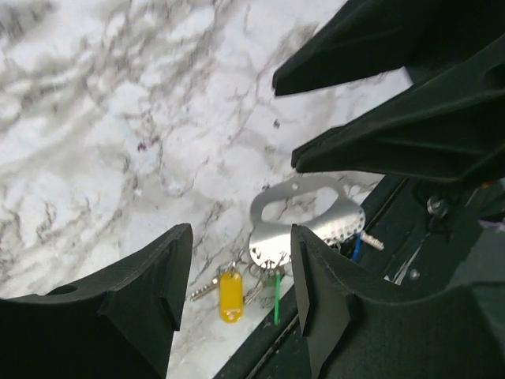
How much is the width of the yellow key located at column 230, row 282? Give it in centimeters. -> 2.1
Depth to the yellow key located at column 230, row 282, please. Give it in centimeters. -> 29.9
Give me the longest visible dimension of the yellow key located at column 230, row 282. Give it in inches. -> 1.9
